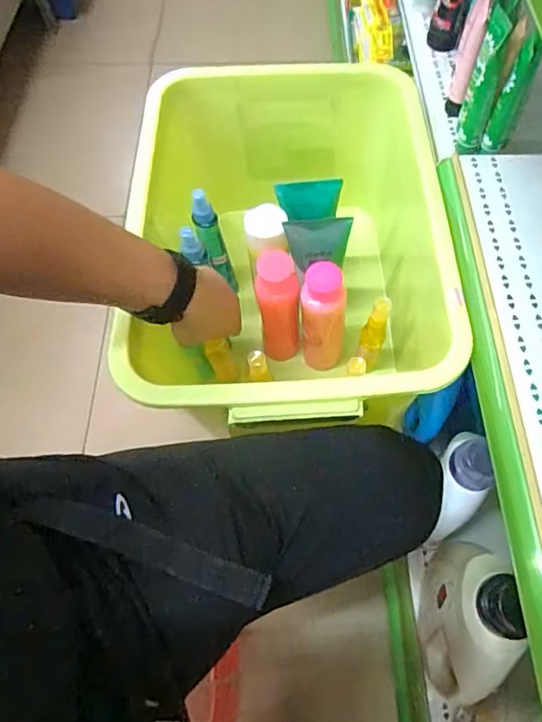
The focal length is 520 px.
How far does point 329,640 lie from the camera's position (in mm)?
935

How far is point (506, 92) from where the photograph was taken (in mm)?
567

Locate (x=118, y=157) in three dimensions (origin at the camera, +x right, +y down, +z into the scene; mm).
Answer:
(-568, -770, 1971)

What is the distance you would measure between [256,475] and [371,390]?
0.446ft

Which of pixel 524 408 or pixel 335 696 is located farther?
pixel 335 696

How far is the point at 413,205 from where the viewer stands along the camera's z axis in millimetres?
878

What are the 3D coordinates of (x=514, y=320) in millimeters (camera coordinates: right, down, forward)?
(254, -42, 520)

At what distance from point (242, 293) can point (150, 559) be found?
525mm

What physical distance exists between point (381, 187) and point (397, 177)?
0.110ft

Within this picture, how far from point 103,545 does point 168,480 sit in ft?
0.243

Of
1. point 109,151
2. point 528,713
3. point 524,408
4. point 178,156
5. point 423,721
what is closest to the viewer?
point 524,408

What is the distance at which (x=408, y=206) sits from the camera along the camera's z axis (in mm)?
882

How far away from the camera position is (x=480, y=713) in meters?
0.645

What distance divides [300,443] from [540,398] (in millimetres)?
233

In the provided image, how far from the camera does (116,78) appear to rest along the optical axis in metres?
1.669

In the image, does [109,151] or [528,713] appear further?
[109,151]

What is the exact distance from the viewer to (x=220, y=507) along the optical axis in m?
0.451

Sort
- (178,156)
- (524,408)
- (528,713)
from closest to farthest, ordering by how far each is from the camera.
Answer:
(524,408) < (528,713) < (178,156)

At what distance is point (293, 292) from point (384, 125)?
13.38 inches

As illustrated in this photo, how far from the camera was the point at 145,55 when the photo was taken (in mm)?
1609

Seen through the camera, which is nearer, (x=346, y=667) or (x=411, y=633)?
(x=411, y=633)

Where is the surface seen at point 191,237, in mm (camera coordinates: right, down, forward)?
(-99, -158, 661)

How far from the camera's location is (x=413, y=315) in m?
0.824
